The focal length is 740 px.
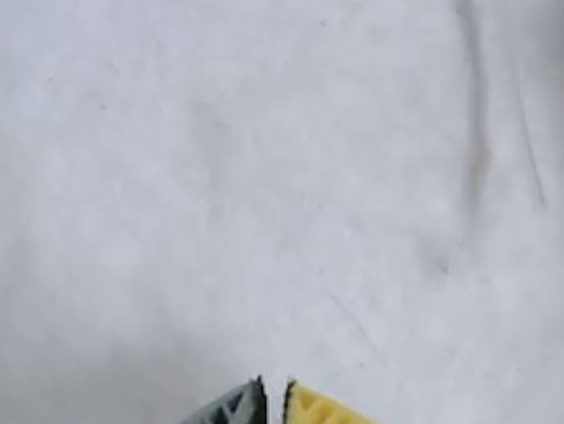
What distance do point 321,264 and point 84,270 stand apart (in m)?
0.054

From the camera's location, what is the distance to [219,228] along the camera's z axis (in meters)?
0.168

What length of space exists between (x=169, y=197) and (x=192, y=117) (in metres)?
0.020

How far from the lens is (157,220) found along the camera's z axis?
0.170 m

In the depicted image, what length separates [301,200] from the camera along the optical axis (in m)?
0.168

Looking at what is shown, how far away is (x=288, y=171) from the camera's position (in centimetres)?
17.1

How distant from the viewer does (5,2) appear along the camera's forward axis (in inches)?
7.52

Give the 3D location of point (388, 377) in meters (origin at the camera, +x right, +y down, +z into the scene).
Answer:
(0.022, 0.035, 0.153)

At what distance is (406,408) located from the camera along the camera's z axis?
151 mm

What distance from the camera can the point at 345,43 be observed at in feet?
0.587

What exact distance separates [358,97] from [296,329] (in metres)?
0.056

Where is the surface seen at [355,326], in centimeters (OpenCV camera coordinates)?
(1.6, 2.5, 15.8)

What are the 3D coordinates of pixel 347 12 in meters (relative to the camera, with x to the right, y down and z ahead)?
(0.016, -0.048, 0.182)

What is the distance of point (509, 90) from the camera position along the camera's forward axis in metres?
0.171

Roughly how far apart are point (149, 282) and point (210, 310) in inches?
0.60

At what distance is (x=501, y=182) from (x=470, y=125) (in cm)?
1.5

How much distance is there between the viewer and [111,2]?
0.617 feet

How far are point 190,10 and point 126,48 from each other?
0.71 inches
